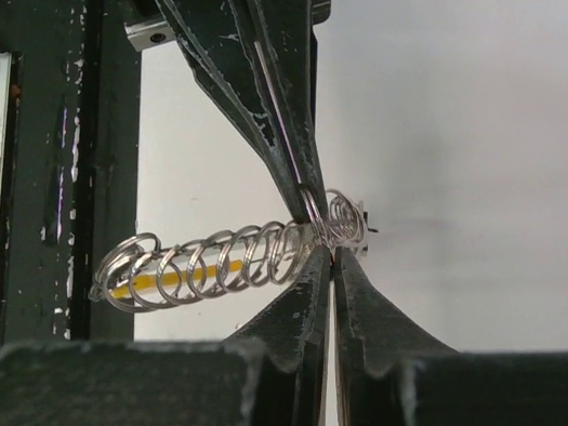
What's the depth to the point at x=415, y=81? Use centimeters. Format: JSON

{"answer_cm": 36.7}

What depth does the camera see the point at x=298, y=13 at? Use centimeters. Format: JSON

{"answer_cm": 13.3}

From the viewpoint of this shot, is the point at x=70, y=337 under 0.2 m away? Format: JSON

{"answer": false}

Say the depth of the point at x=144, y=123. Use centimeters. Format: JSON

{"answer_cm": 35.4}

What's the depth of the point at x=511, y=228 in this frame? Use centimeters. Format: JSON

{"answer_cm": 35.1}

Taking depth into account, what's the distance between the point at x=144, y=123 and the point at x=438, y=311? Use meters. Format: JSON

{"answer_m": 0.259}

